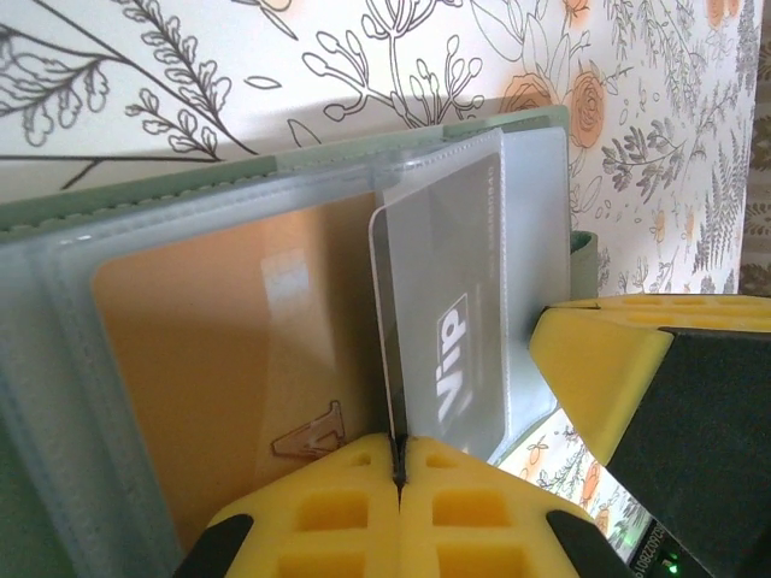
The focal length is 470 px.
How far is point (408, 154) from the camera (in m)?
0.092
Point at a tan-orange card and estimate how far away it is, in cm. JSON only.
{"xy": [242, 328], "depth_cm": 6.9}
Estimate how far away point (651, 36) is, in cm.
20.0
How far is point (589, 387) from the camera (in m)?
0.115
